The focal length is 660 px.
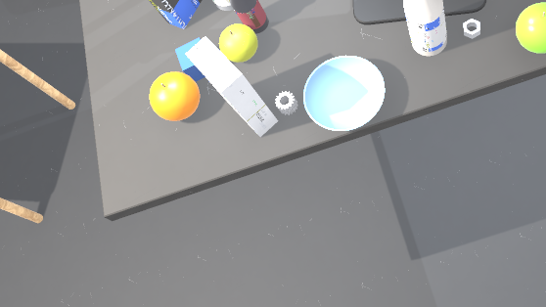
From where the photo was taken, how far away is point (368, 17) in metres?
1.077

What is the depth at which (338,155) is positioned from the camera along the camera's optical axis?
6.142 ft

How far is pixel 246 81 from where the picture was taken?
3.069ft

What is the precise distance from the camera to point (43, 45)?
2.342 m

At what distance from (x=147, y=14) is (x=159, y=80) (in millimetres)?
211

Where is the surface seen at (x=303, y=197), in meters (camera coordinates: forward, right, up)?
(1.861, 0.087, -0.123)

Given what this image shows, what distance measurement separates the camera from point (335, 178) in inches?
72.91

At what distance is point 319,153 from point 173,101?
34.75 inches

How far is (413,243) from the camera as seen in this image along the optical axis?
172.4cm

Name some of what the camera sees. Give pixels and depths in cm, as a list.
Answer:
- box (232, 85): 92.1 cm
- gear (284, 100): 107.0 cm
- nut (474, 32): 100.7 cm

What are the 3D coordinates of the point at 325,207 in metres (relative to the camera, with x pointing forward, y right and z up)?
(1.831, 0.146, -0.151)

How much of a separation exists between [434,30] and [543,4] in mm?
163

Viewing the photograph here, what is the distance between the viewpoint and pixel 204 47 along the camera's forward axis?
0.949m

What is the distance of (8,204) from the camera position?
1.949m
